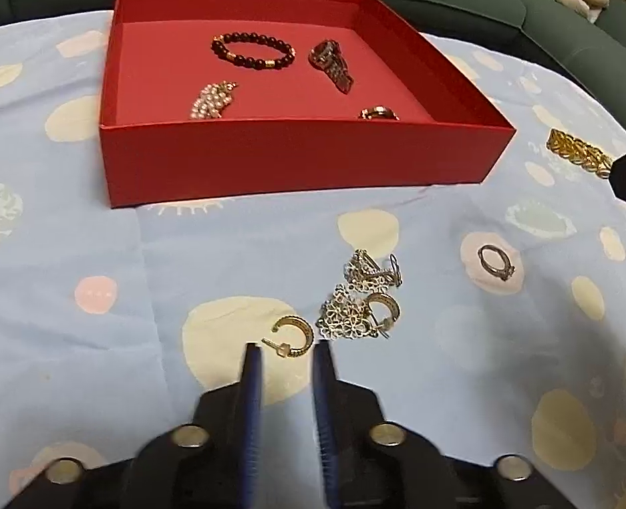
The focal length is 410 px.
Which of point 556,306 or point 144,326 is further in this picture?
point 556,306

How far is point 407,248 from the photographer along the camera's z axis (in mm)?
216

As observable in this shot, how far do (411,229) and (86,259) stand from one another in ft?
0.548

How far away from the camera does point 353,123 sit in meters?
0.191

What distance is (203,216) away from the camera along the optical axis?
0.196 meters

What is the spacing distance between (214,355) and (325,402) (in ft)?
0.251

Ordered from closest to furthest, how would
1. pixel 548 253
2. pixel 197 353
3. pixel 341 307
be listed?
pixel 197 353
pixel 341 307
pixel 548 253

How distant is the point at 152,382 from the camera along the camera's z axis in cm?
14.3

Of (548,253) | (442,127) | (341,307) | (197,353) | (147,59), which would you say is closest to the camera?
(197,353)

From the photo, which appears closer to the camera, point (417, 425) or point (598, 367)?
point (417, 425)

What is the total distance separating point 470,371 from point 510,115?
0.293 m

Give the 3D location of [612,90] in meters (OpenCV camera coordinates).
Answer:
(0.775, -0.415, 0.796)

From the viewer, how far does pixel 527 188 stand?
28.9 cm

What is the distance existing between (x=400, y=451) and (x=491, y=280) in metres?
0.169

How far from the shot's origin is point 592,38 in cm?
91.7

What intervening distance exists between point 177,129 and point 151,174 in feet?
0.092

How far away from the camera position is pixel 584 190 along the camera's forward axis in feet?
1.047

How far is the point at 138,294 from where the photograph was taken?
16.3cm

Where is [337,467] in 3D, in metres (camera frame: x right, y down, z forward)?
(0.005, 0.041, 0.074)

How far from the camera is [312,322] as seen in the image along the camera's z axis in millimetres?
176

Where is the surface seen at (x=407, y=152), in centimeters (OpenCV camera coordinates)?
(5.3, -5.6, 22.1)

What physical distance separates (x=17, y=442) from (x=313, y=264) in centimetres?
15.0

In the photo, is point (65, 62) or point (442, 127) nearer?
point (442, 127)
